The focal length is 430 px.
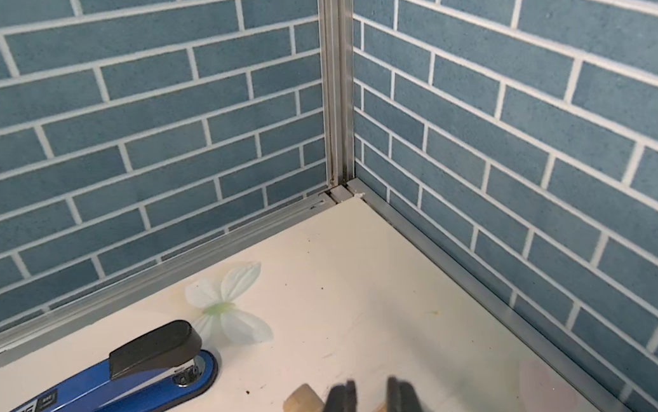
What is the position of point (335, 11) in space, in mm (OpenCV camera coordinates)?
(10, -224, 509)

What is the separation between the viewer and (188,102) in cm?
49.7

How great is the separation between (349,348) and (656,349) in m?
0.265

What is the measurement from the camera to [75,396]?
14.39 inches

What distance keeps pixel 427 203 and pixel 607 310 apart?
0.744 ft

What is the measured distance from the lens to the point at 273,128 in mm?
578

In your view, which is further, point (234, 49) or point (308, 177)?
point (308, 177)

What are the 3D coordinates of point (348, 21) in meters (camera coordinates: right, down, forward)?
(0.027, -0.221, 0.530)

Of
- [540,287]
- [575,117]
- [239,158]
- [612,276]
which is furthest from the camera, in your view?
[239,158]

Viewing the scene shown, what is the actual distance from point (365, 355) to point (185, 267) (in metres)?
0.246

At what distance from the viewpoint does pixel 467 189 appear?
46.7 centimetres

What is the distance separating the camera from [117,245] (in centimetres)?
54.7

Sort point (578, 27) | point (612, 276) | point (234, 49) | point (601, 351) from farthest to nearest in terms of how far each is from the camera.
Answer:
point (234, 49) > point (601, 351) > point (612, 276) > point (578, 27)

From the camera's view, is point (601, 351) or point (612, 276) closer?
point (612, 276)

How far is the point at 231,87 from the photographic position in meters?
0.516

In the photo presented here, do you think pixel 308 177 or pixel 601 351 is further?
pixel 308 177

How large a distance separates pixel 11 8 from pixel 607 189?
517 millimetres

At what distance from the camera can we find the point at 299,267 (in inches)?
20.28

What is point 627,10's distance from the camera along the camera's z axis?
0.873 feet

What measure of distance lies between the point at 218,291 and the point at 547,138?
366mm

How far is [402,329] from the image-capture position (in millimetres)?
447

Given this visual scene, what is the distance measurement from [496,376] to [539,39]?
28.5 centimetres

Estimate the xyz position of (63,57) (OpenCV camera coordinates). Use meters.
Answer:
(-0.248, -0.132, 0.410)
